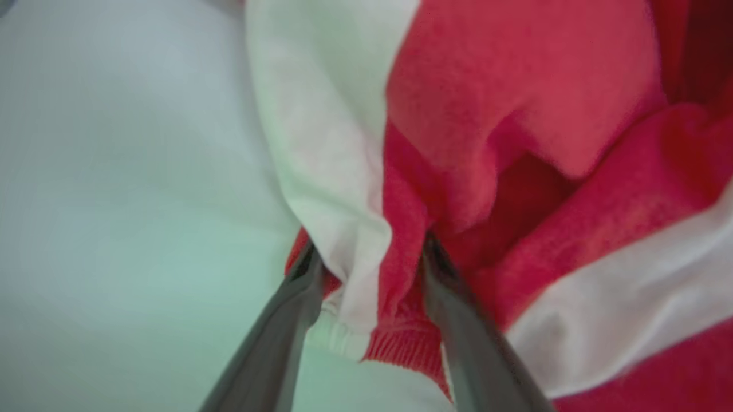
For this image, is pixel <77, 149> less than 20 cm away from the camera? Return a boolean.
true
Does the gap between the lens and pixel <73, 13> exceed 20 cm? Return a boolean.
false
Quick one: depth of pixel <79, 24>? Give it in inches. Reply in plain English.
The range from the camera to pixel <79, 24> is 2.8 in.
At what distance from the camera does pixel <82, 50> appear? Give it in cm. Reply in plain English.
Along the camera's viewing axis, pixel <82, 50> is 7.4 cm out.
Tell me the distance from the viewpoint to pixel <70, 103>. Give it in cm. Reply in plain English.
Along the camera's viewing axis, pixel <70, 103> is 7.8 cm out.
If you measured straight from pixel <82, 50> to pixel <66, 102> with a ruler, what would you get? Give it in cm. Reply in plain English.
A string stretched from pixel <82, 50> to pixel <66, 102> would measure 1.6 cm.
